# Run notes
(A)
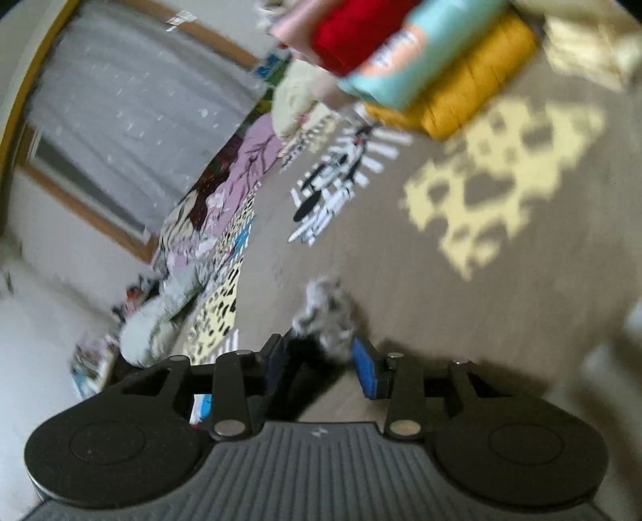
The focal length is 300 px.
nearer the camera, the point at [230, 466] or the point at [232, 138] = The point at [230, 466]
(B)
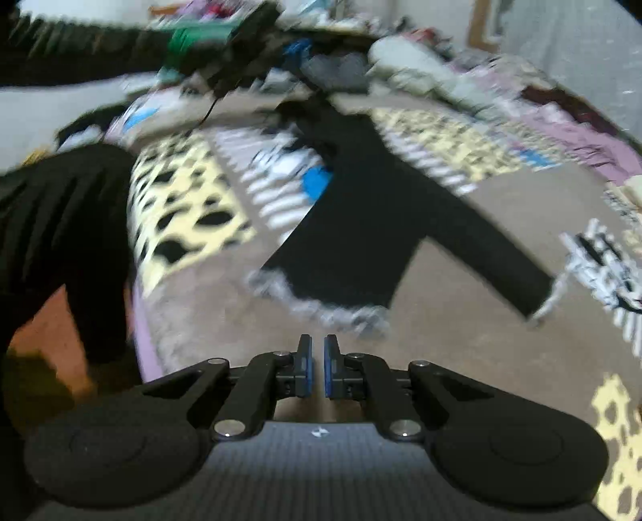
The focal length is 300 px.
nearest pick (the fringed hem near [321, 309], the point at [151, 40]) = The fringed hem near [321, 309]
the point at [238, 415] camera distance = 6.0 cm
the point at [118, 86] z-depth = 129.9 cm
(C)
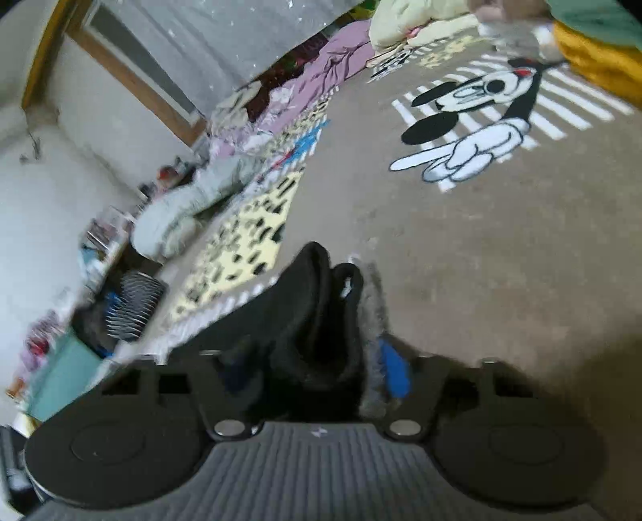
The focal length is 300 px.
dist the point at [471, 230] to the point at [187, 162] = 200.3 cm
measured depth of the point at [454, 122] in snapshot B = 61.5 cm
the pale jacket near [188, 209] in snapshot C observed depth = 78.2 cm
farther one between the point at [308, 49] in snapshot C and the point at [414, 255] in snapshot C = The point at [308, 49] in snapshot C
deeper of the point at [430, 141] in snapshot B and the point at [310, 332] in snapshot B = The point at [430, 141] in snapshot B
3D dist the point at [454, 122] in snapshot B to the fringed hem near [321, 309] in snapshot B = 66.0 cm
